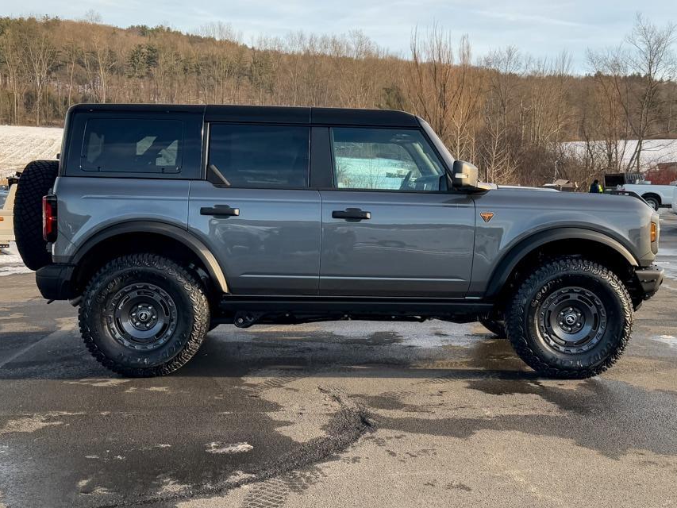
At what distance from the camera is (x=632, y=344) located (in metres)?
6.51

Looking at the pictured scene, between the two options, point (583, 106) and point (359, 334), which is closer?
point (359, 334)

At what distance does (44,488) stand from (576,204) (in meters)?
4.12

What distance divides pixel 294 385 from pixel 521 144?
3654 centimetres

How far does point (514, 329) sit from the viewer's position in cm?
524

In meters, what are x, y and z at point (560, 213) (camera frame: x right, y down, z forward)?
(1.71, -0.31, 5.22)

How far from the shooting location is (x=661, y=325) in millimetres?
7334

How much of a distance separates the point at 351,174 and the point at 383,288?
921mm

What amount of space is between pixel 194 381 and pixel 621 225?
3.52 m

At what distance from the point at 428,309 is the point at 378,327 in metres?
2.04

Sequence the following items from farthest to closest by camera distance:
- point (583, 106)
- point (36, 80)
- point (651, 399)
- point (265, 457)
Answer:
point (36, 80) > point (583, 106) > point (651, 399) > point (265, 457)

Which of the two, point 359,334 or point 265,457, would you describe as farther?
point 359,334

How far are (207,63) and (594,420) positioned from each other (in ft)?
250

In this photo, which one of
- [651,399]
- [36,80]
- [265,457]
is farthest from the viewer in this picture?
[36,80]

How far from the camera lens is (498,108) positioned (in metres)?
44.8

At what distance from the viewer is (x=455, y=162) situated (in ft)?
16.5

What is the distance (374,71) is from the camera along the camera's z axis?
52739 millimetres

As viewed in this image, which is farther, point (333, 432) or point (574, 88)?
point (574, 88)

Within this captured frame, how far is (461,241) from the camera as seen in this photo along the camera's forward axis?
518 cm

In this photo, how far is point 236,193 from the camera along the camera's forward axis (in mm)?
5113

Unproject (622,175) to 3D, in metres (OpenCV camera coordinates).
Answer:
(12.45, -3.43, 29.80)

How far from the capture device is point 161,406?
4591 millimetres

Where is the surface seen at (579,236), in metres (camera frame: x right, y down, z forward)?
(1.83, -0.14, 5.17)
